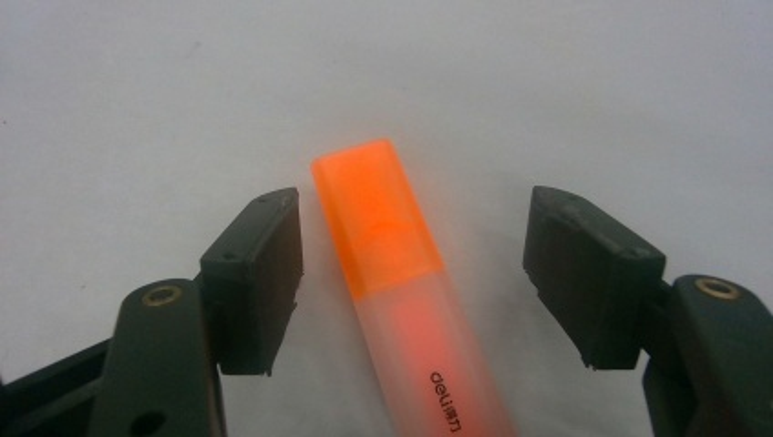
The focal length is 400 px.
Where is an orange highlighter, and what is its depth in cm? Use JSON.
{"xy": [378, 219], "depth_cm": 10.0}
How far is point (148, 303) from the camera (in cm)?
6.4
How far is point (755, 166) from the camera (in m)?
0.130
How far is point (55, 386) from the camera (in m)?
0.059
